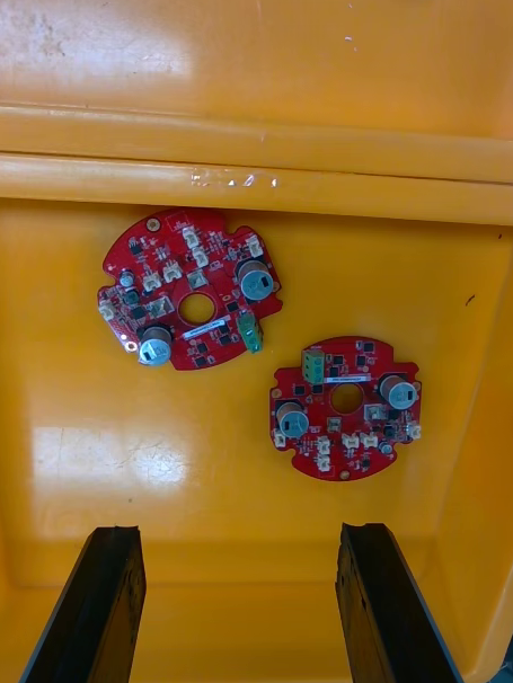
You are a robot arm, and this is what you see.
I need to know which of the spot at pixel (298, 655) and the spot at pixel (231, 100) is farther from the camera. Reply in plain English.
The spot at pixel (298, 655) is further away.
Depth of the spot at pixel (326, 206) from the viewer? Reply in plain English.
Maybe 0.166 metres.
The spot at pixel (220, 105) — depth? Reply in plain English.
Approximately 0.206 metres.
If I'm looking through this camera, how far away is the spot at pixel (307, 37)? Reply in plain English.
Roughly 0.199 metres.
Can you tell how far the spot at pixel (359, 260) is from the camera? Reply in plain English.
The depth is 0.241 metres.
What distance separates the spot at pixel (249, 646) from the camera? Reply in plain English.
0.292 metres.
